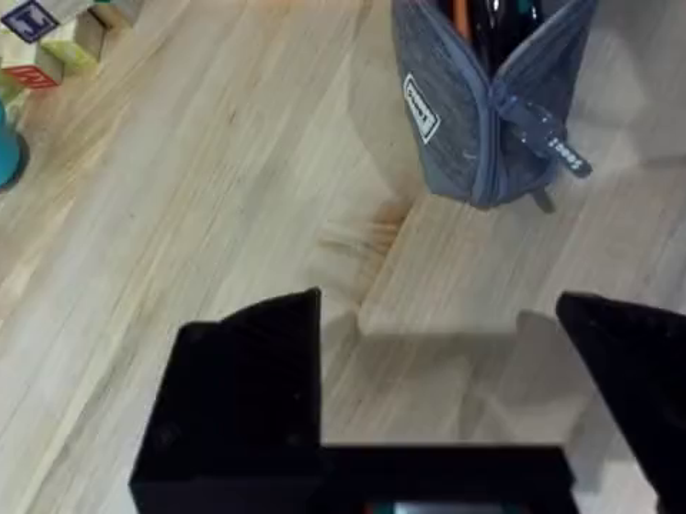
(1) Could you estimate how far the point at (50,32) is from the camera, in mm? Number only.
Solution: 378
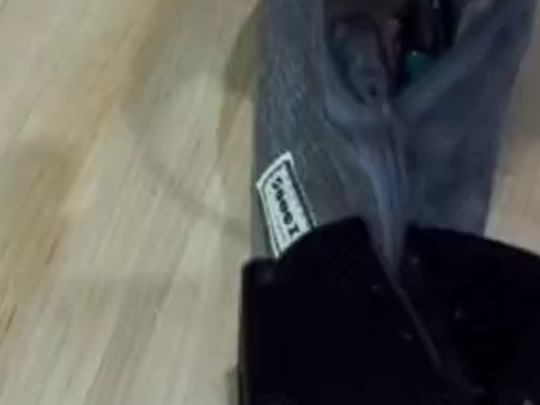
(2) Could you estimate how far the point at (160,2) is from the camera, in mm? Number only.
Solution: 346
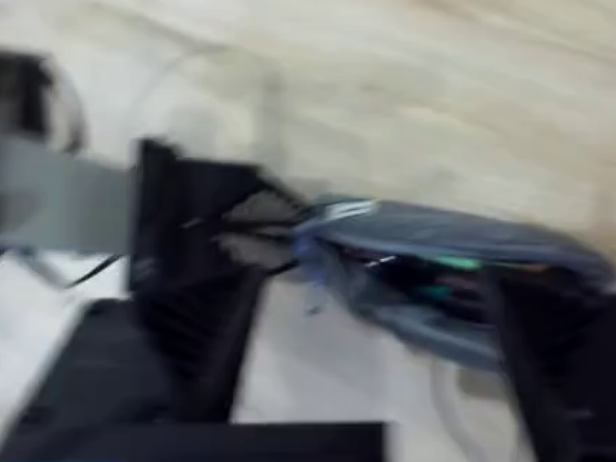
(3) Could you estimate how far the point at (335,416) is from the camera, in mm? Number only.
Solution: 431
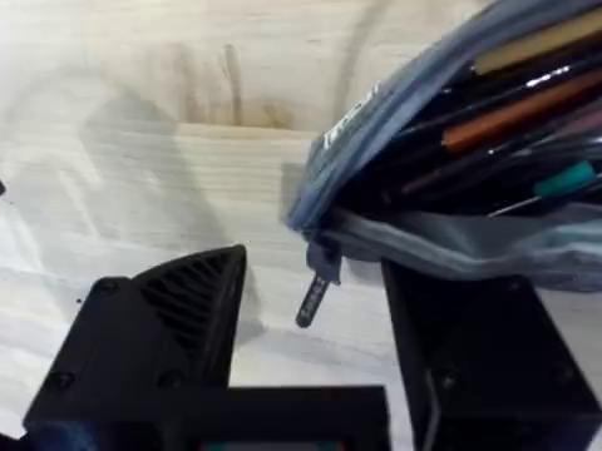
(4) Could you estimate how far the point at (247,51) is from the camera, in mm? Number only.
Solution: 254
